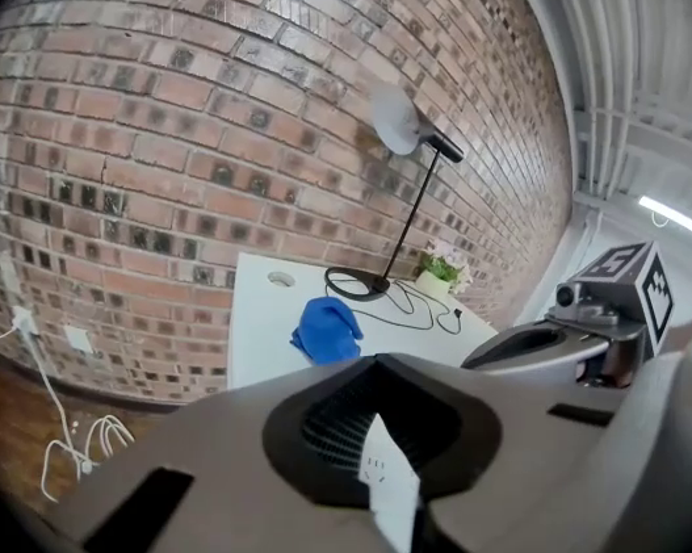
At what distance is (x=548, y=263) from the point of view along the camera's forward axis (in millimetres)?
2226

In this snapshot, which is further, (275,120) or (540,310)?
(540,310)

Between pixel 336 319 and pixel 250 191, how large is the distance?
0.33 m

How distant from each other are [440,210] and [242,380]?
714 mm

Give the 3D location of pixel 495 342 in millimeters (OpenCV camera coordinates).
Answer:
(126, 61, 140)

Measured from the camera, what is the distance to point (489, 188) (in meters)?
0.68

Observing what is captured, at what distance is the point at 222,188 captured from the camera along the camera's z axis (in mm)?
358

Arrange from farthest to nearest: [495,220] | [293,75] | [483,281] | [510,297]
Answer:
[510,297] > [483,281] > [495,220] > [293,75]

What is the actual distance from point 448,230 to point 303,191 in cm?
57.6

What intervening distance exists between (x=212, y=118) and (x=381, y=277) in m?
0.57

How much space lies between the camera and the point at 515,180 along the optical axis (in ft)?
2.44

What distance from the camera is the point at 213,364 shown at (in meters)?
0.57

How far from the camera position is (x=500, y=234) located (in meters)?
0.93

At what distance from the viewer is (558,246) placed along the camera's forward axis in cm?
214.1

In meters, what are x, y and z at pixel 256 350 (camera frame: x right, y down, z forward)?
(-0.117, 0.097, 0.249)

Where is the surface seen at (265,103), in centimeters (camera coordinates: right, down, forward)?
(-17.0, -33.1, 29.5)

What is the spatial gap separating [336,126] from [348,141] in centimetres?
4.4

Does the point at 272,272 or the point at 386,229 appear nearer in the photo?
the point at 272,272

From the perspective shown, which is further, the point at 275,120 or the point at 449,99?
the point at 449,99

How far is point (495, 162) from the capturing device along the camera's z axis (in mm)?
616

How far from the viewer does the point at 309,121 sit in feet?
1.13

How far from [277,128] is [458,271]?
0.68 meters

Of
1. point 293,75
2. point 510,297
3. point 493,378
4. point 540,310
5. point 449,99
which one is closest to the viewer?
point 493,378
